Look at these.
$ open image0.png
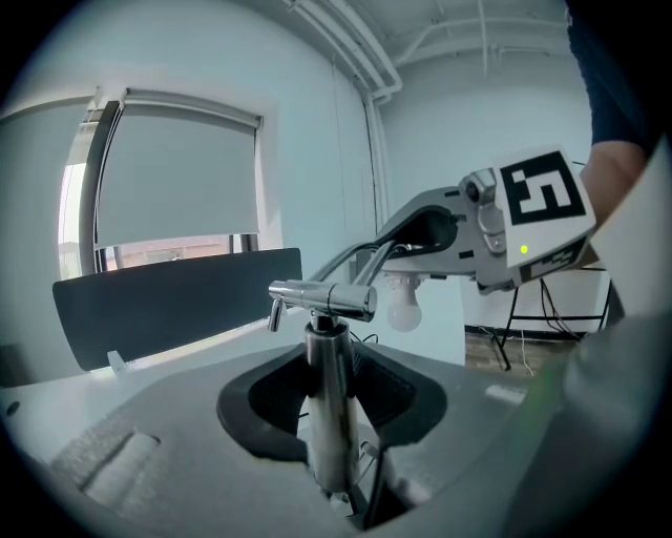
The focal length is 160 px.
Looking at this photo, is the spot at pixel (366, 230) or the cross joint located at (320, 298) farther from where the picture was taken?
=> spot at pixel (366, 230)
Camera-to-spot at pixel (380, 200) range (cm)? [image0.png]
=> 143.0
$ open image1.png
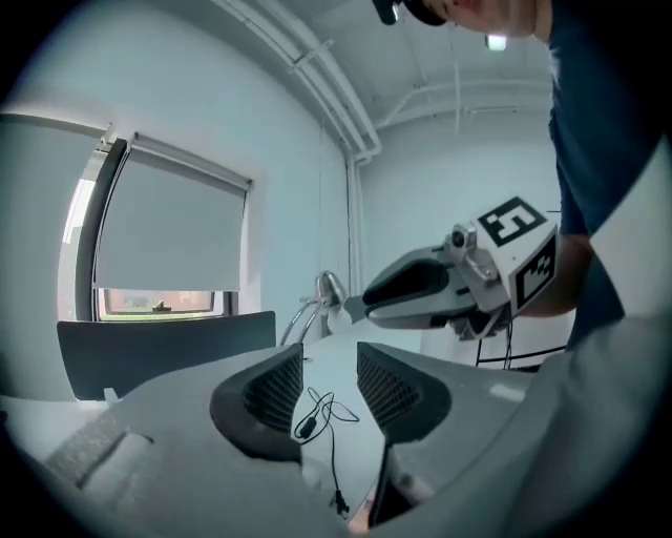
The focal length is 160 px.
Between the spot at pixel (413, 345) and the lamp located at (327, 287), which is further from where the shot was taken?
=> spot at pixel (413, 345)
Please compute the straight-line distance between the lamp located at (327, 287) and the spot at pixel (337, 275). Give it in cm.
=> 117.0
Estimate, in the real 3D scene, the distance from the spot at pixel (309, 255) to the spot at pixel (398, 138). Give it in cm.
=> 214.8
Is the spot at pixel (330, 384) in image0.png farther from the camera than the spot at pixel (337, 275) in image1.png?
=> no
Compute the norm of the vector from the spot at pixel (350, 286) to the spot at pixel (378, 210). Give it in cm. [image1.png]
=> 98.6
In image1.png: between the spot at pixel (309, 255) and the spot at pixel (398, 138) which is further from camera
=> spot at pixel (398, 138)
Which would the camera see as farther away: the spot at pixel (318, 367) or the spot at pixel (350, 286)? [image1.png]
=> spot at pixel (350, 286)
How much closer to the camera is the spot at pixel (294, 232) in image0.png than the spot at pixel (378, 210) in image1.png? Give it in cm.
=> 112.8
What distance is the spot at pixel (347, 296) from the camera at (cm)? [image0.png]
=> 7.7
